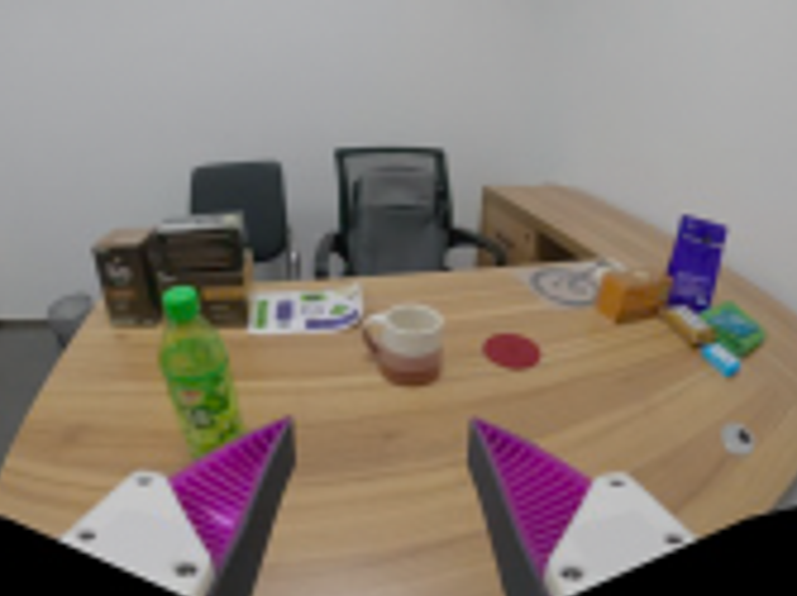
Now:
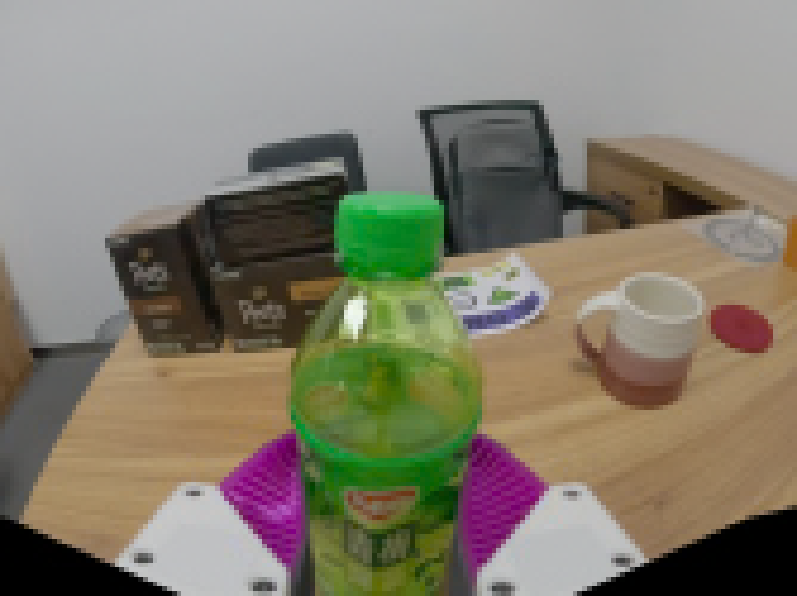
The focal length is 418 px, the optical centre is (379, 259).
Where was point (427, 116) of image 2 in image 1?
[342, 156]
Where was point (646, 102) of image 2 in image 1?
[554, 153]
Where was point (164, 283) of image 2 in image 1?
[128, 280]
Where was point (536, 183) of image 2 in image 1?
[426, 221]
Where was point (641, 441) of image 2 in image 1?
[390, 402]
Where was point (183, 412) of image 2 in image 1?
[133, 360]
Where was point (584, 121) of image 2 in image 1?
[493, 166]
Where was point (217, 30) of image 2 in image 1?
[178, 55]
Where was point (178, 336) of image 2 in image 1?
[133, 315]
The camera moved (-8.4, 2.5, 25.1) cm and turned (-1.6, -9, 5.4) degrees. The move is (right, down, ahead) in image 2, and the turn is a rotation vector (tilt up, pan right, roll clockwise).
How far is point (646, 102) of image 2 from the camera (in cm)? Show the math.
In image 1: (554, 153)
Lens distortion: too large to triangulate
Depth by eye ~ 141.0 cm
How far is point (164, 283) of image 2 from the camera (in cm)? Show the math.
In image 1: (128, 280)
Lens distortion: too large to triangulate
Depth by eye ~ 38.3 cm
